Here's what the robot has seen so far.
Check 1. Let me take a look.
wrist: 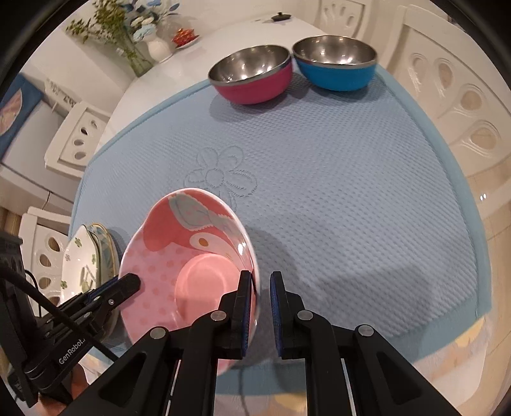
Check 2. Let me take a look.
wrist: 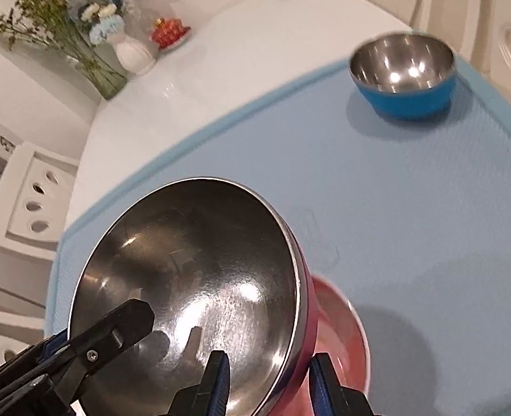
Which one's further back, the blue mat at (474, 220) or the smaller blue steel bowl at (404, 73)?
The smaller blue steel bowl

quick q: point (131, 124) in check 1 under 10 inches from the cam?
No

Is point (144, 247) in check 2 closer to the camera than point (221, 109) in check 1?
Yes

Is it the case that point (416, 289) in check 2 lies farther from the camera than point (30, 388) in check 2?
Yes

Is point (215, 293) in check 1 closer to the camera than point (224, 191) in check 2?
No

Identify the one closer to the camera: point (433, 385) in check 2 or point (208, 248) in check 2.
Point (208, 248) in check 2

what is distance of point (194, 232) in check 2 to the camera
6.5 inches

